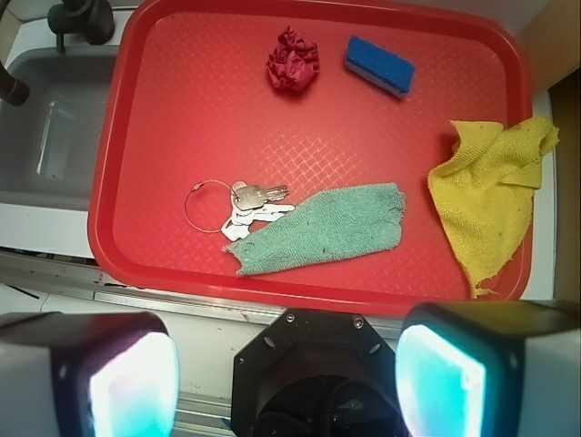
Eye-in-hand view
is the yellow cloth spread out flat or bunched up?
bunched up
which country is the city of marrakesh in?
morocco
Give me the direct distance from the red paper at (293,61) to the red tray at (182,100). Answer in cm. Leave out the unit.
12.5
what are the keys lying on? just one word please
tray
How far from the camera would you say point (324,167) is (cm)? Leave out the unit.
31.3
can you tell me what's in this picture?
a red tray holding a yellow cloth, a teal cloth, a blue sponge, a crumpled red item and some keys on a ring, with a sink off to the left.
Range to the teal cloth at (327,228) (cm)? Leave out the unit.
30.0
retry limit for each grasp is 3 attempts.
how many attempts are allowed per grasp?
3 attempts
